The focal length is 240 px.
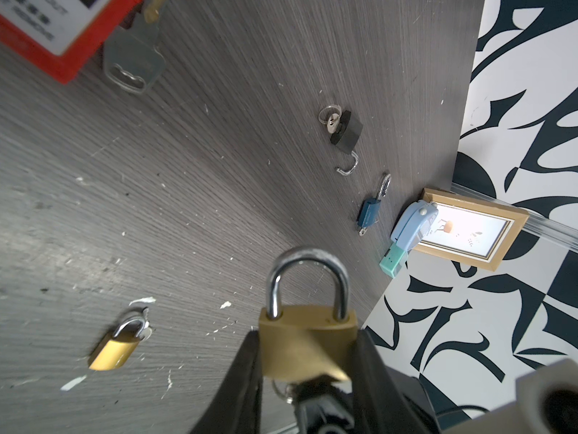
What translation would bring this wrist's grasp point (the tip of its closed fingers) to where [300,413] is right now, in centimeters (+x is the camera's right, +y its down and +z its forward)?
(-0.1, 3.1, 1.0)

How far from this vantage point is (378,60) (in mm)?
228

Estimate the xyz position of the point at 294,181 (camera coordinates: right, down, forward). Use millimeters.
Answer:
(6, -31, 224)

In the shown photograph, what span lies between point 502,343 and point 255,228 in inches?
27.14

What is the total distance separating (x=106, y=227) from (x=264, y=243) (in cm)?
12.4

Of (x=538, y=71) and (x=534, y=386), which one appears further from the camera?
(x=538, y=71)

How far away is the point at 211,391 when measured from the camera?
285mm

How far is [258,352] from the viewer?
85 millimetres

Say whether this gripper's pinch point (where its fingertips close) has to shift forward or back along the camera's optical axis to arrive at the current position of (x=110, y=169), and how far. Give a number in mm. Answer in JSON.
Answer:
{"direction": "forward", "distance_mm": 34}

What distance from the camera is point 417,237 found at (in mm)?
465

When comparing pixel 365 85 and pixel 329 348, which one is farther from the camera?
pixel 365 85

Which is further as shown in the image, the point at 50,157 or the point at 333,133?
the point at 333,133

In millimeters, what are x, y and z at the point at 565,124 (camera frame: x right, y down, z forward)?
(522, -162, 414)

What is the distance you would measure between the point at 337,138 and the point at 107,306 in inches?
8.32

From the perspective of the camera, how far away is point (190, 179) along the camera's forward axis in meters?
0.160

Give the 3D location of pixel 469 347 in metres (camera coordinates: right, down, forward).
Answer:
(0.445, 0.298, 0.577)

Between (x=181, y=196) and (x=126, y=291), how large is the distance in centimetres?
6.8

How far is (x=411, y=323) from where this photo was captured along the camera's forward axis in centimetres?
65.0

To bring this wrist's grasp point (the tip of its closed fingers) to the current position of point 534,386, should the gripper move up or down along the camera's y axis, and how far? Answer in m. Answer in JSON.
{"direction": "down", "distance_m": 0.025}

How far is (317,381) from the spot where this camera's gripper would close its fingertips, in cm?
1.2

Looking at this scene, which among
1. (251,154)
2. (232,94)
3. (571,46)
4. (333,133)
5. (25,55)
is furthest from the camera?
(571,46)

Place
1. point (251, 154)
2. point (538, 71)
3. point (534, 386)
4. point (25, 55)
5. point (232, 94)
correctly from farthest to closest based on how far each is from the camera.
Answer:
1. point (538, 71)
2. point (251, 154)
3. point (232, 94)
4. point (534, 386)
5. point (25, 55)

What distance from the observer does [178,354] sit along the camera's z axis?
0.735ft

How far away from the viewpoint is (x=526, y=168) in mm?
533

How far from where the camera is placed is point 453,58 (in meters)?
0.337

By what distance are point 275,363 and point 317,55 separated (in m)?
0.190

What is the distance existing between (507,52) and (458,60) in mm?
133
